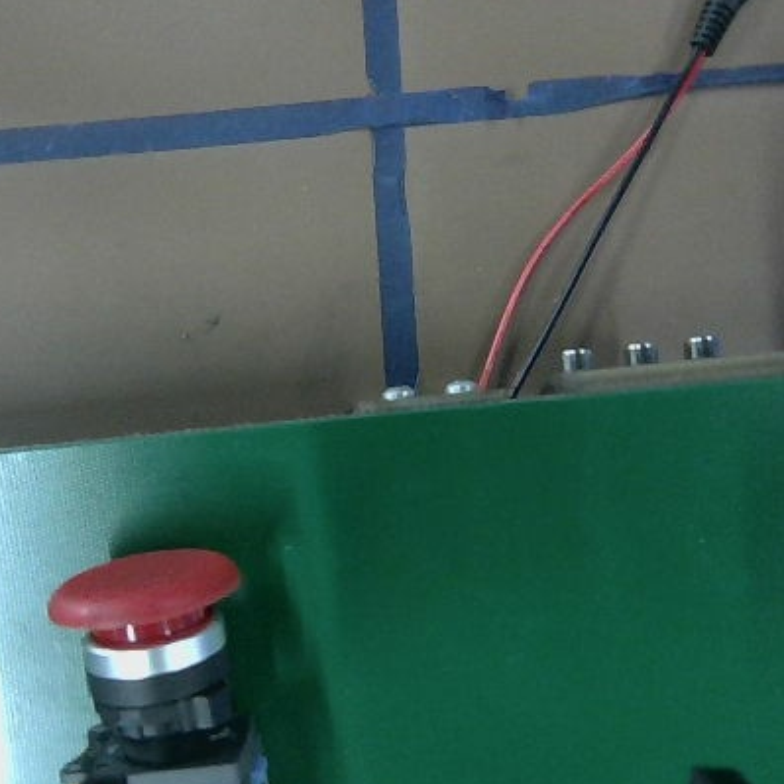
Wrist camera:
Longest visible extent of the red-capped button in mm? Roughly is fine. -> Around 40 millimetres
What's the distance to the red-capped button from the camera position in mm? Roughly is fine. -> Around 191 millimetres
